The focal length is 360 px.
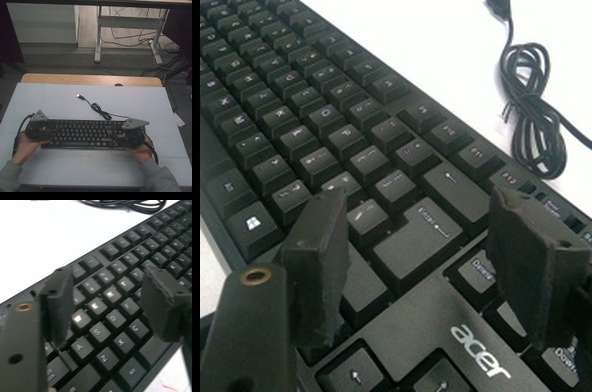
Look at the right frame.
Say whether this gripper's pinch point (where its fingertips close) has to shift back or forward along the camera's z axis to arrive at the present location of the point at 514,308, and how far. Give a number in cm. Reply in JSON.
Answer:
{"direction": "back", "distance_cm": 2.6}

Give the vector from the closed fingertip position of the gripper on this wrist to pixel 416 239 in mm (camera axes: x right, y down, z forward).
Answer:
(2, 11, 26)

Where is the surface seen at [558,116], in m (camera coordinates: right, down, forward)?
(0.082, -0.040, 0.182)

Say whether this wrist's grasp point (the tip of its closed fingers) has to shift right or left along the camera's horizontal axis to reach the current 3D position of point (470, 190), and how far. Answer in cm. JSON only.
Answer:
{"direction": "right", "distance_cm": 2.6}

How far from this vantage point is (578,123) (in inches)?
8.47

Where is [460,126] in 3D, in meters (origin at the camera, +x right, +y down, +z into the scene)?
(0.032, -0.034, 0.175)

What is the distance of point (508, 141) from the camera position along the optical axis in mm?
204

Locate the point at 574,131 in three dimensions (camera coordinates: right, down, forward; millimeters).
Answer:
(84, -30, 168)

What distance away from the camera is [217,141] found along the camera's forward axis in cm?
17.1

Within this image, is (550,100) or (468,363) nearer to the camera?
(468,363)

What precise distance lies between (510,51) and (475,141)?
0.386 ft

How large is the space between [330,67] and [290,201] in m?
0.093

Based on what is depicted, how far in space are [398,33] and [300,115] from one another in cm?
12.8

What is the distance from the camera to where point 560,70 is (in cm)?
24.6

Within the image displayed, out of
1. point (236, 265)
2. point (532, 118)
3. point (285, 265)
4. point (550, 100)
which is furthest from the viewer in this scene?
point (550, 100)

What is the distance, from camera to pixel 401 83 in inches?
7.65

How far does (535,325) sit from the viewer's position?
0.252ft

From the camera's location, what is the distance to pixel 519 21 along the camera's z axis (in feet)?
0.934

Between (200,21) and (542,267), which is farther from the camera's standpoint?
(200,21)

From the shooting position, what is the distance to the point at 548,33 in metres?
0.276

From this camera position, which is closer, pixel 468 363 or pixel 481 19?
pixel 468 363

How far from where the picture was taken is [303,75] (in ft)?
0.673

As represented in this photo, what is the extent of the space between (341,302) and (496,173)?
86 mm

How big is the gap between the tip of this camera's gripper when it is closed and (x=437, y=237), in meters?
0.030

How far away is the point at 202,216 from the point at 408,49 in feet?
0.592

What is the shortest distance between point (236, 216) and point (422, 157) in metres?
0.084

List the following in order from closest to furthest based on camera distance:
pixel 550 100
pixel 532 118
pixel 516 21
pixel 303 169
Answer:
pixel 303 169
pixel 532 118
pixel 550 100
pixel 516 21
